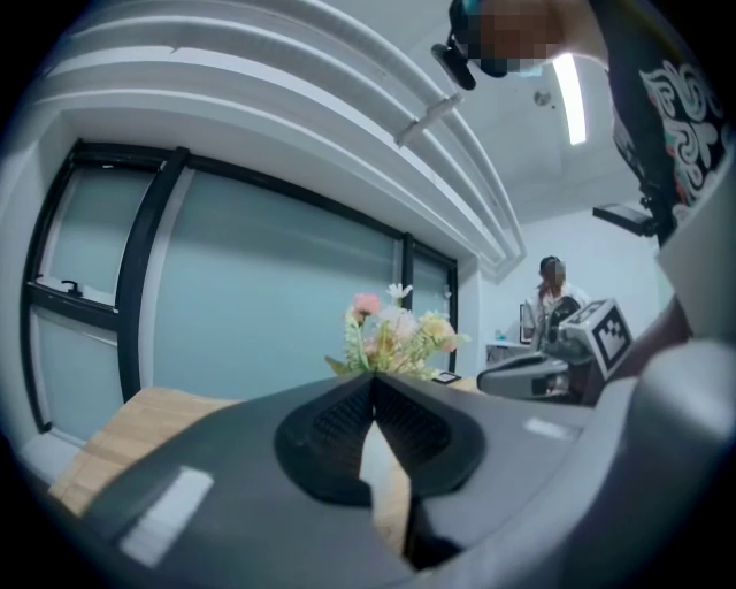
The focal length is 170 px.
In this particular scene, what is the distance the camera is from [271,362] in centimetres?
82.1

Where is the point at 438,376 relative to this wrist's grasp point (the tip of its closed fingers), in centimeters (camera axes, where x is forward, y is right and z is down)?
(73.3, 36.0, 41.7)

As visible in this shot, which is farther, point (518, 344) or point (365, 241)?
point (518, 344)

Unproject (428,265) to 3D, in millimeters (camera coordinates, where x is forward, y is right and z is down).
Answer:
(1811, 626, -265)

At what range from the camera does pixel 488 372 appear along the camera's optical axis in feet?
0.596

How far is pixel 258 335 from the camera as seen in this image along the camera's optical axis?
2.618ft

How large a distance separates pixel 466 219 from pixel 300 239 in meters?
1.537

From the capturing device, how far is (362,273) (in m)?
1.260

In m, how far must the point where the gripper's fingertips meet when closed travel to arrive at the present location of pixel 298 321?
0.939

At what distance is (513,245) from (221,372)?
11.238ft

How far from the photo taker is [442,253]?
1.861 metres

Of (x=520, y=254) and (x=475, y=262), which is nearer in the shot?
(x=475, y=262)

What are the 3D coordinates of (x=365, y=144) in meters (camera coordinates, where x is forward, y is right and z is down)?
(0.849, -0.031, -0.859)

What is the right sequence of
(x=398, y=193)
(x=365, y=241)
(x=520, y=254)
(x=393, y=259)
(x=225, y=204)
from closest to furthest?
(x=225, y=204)
(x=398, y=193)
(x=365, y=241)
(x=393, y=259)
(x=520, y=254)

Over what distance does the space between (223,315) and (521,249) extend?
3.175 m

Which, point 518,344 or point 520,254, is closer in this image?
point 518,344

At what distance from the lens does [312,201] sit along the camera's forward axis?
1026 millimetres

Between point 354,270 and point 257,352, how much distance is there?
796 millimetres

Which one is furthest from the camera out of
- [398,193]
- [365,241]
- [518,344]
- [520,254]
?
[520,254]

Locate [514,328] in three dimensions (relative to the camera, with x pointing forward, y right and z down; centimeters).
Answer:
(211.6, 214.5, 58.0)

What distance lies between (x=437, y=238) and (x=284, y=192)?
1312 millimetres

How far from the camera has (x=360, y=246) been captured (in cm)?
127.2

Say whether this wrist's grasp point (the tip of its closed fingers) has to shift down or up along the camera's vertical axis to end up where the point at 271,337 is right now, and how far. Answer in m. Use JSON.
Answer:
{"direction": "down", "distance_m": 0.204}

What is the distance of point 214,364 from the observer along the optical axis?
2.104 feet

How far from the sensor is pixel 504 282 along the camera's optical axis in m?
2.337

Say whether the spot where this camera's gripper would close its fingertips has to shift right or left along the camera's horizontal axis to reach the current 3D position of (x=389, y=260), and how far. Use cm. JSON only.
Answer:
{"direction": "right", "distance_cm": 15.2}

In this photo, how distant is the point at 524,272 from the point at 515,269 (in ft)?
0.481
